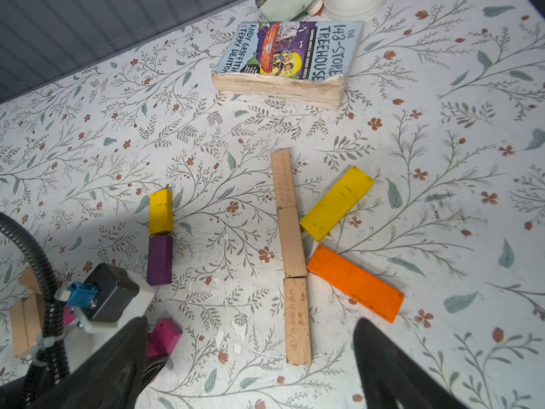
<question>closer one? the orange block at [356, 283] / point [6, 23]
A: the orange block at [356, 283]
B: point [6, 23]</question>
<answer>A: the orange block at [356, 283]</answer>
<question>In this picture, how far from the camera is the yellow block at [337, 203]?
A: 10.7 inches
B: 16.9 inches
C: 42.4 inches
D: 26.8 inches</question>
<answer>A: 10.7 inches</answer>
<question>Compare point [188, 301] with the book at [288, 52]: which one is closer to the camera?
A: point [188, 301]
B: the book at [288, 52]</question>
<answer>A: point [188, 301]</answer>
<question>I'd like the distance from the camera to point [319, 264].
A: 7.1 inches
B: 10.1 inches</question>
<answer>B: 10.1 inches</answer>
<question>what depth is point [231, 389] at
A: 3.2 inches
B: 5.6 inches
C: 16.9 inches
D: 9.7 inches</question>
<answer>D: 9.7 inches</answer>
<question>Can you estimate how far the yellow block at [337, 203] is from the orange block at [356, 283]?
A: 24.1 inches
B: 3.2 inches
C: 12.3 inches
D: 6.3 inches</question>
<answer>B: 3.2 inches</answer>
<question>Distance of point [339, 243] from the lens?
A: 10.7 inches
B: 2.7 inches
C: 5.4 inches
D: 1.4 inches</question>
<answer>A: 10.7 inches</answer>
